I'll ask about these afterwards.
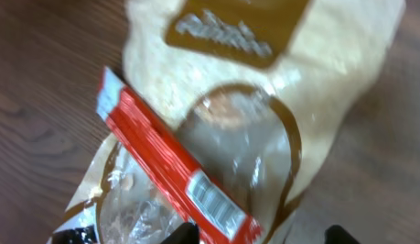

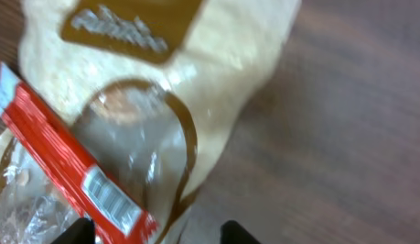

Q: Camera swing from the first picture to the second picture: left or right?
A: right
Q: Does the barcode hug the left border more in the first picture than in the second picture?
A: no
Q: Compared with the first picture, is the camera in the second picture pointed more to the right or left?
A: right
